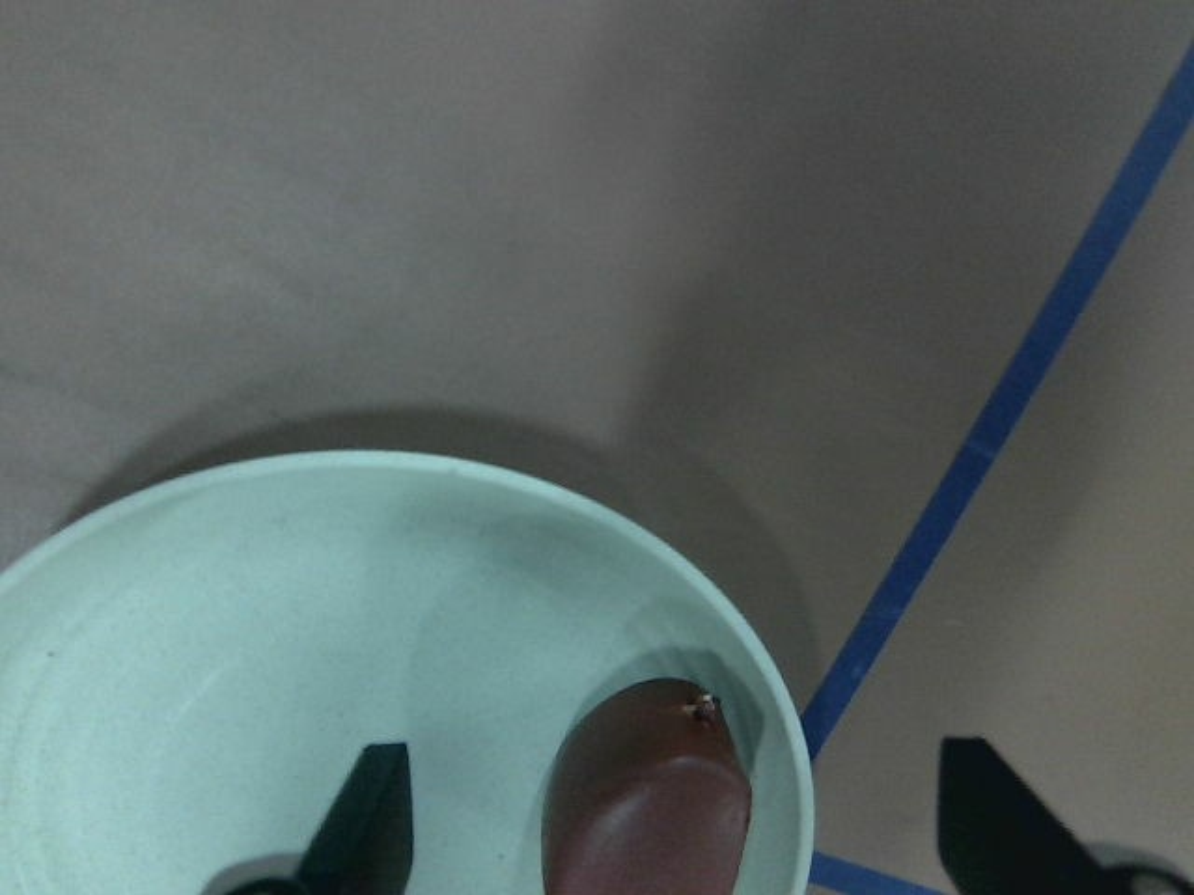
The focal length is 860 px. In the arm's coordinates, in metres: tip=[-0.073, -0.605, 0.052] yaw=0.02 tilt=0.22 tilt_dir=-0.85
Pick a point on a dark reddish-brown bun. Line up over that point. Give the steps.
Dark reddish-brown bun: at (648, 802)
Where the gripper would land: (626, 643)
Gap right in the picture ≈ -0.001 m
Gap up in the picture ≈ -0.019 m
Picture right, in the arm's axes = (cos(yaw), sin(yaw)) = (cos(0.02), sin(0.02)) = (1.000, 0.020)
Picture up, in the arm's axes = (-sin(yaw), cos(yaw)) = (-0.020, 1.000)
Move = gap right × picture right + gap up × picture up = -0.001 × (1.000, 0.020) + (-0.019) × (-0.020, 1.000) = (-0.001, -0.019) m
Target = tip + move = (-0.073, -0.605) + (-0.001, -0.019) = (-0.074, -0.624) m
Length of the move = √((-0.001)² + (-0.019)²) = 0.019 m
Lined up before moving (within 0.02 m)? 0.019 < 0.02, so yes
